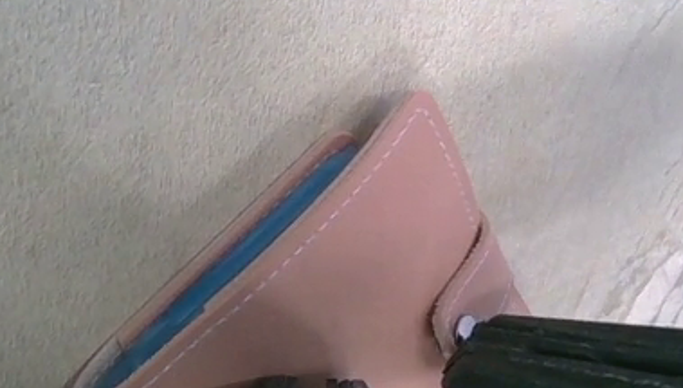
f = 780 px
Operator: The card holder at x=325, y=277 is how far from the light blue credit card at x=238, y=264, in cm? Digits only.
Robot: 1.6
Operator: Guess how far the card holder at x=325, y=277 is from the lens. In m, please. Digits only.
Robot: 0.141
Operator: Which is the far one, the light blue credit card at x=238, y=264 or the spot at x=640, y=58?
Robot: spot at x=640, y=58
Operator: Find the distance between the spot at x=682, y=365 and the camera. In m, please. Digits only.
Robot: 0.127
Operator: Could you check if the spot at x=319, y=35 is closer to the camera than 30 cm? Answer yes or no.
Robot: Yes.
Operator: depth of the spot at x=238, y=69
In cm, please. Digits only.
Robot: 13.2
